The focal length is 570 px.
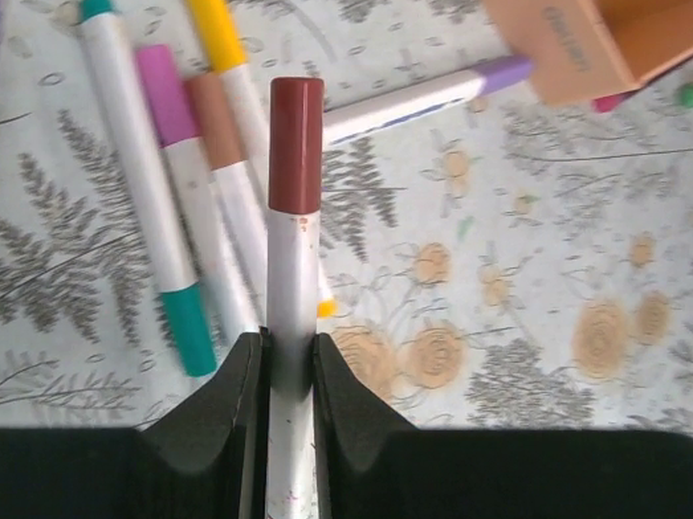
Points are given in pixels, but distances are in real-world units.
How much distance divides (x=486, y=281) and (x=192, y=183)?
0.140m

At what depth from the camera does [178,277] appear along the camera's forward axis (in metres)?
0.179

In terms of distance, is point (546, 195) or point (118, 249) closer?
point (118, 249)

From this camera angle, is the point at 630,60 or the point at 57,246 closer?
the point at 57,246

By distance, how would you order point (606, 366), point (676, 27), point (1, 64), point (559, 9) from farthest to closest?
1. point (606, 366)
2. point (676, 27)
3. point (559, 9)
4. point (1, 64)

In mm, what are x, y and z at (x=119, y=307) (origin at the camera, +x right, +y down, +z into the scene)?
(-74, 16, 179)

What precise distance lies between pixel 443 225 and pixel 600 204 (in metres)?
0.100

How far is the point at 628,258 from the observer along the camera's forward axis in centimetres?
30.8

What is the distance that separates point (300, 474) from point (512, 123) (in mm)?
184

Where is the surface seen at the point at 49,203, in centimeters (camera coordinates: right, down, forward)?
(-9.1, -1.7, 16.7)

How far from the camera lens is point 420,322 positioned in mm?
241

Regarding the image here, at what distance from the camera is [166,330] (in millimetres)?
187

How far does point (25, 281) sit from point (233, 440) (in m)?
0.121

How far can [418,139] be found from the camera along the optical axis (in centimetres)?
23.6

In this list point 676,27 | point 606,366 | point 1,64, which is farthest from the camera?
point 606,366

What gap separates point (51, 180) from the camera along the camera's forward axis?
0.167 metres

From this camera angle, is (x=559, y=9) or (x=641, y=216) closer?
(x=559, y=9)

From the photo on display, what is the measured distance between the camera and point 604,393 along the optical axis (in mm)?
303

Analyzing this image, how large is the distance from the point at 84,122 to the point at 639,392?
30.2 cm

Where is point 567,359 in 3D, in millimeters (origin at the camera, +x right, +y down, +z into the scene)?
(108, 49, 288)

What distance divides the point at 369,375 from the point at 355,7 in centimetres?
14.3

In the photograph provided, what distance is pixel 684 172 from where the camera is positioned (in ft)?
1.078

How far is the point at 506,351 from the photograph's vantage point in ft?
0.874
